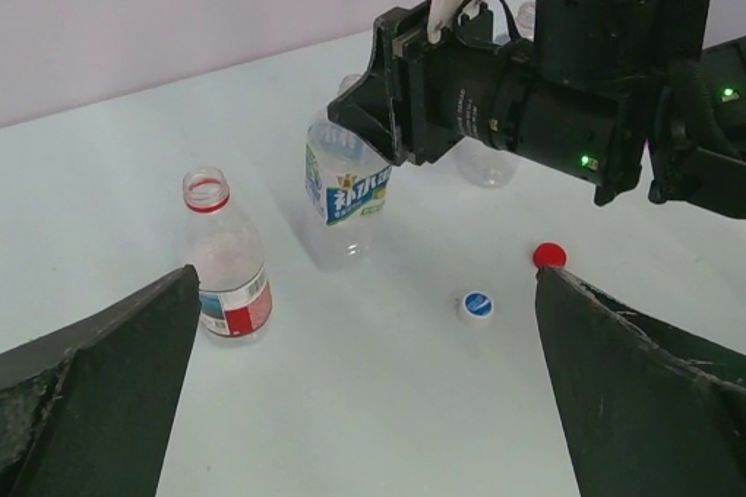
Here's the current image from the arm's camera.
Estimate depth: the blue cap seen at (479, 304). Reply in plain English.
Estimated at 52.3 cm.

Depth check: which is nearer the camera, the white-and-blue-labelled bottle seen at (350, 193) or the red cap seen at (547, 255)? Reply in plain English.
The white-and-blue-labelled bottle is closer.

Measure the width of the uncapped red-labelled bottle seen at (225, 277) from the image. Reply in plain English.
Somewhere near 5.6 cm.

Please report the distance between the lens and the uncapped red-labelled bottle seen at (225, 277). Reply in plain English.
Approximately 42.6 cm.

